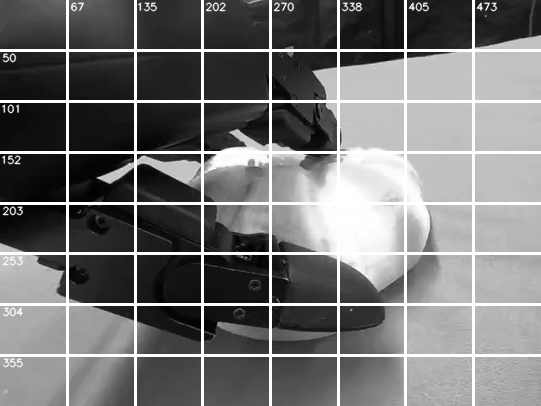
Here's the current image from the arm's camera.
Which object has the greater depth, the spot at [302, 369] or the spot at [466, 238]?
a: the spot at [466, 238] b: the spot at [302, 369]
a
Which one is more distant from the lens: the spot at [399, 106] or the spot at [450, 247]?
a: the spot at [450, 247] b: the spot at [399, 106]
b
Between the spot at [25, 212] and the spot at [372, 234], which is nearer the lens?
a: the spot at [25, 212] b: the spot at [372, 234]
a
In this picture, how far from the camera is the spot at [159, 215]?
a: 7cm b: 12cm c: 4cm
a
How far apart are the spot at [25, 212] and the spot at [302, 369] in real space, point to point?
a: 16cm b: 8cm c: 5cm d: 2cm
b
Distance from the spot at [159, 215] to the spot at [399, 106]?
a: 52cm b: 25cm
b
